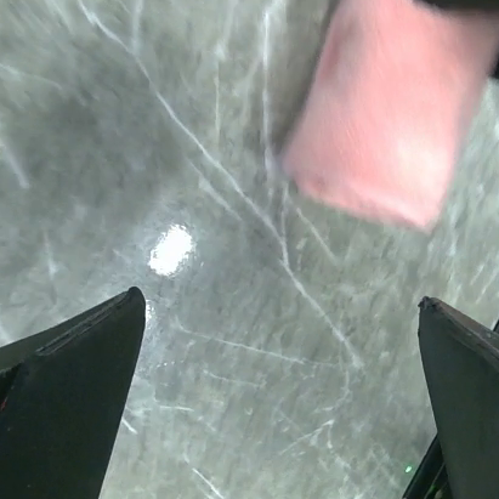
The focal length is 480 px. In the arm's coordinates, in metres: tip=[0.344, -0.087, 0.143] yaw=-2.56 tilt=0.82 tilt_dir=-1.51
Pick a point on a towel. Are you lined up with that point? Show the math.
Towel: at (404, 67)
Spot straight below the gripper: (178, 238)
Gap right in the picture ≈ 0.092 m
Gap up in the picture ≈ 0.088 m
Picture right, in the arm's axes = (cos(yaw), sin(yaw)) = (cos(-2.56), sin(-2.56)) = (-0.836, -0.549)
Picture up, in the arm's axes = (-sin(yaw), cos(yaw)) = (0.549, -0.836)
Move = gap right * picture right + gap up * picture up = 0.092 * (-0.836, -0.549) + 0.088 * (0.549, -0.836) = (-0.029, -0.124) m
New position = tip + move = (0.344, -0.087) + (-0.029, -0.124) = (0.315, -0.211) m
Distance to move = sqrt((-0.029)^2 + (-0.124)^2) = 0.127 m
Lined up (within 0.02 m)? 0.127 >= 0.02, so no
